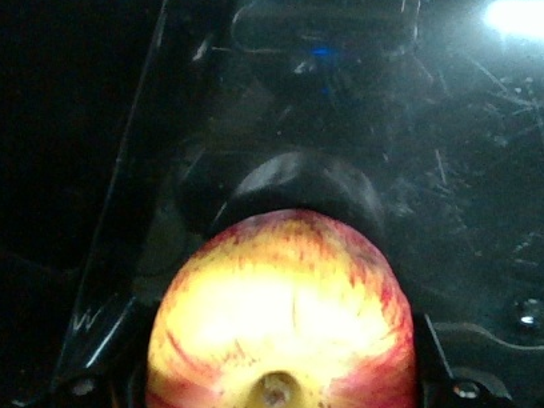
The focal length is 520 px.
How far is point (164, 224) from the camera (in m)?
0.175
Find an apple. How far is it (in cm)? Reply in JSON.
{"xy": [283, 355], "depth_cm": 11.3}
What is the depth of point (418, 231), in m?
0.172
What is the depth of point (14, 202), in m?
0.176
